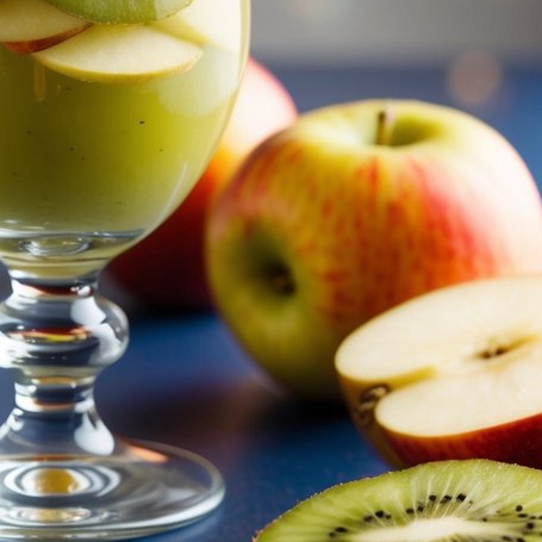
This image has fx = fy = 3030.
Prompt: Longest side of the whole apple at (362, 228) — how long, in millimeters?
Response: roughly 75 mm

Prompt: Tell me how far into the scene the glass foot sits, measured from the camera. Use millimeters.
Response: roughly 608 mm

